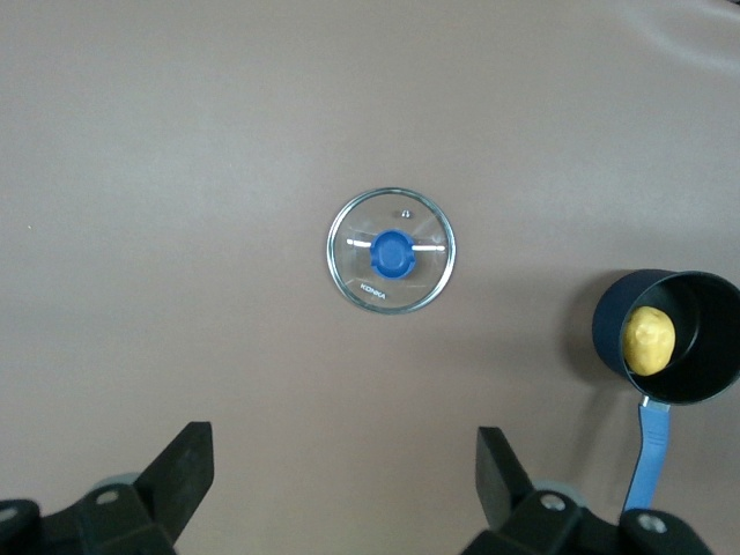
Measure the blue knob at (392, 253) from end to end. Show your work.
Actual span ≈ 6.1 cm
Edges: (390, 230), (395, 279)
Apparent span = sqrt((395 - 390)^2 + (279 - 230)^2) = 49 px
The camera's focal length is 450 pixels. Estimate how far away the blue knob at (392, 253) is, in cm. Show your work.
Depth = focal length * actual span / apparent span = 450 * 6.1 / 49 = 56.0 cm
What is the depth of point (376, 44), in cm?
58.0
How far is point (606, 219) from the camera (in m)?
0.61
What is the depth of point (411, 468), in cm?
65.4
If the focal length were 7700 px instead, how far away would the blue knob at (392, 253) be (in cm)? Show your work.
Depth = focal length * actual span / apparent span = 7700 * 6.1 / 49 = 958.6 cm
